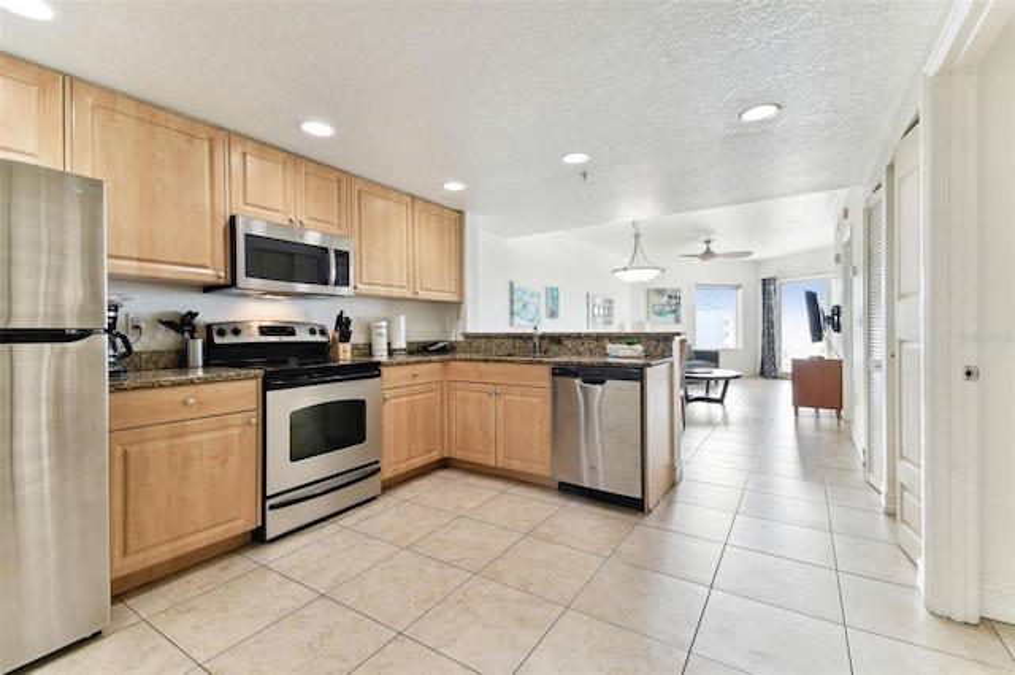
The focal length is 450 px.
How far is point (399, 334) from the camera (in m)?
3.725
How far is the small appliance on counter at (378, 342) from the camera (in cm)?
347.2
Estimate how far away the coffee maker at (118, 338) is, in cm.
202.7
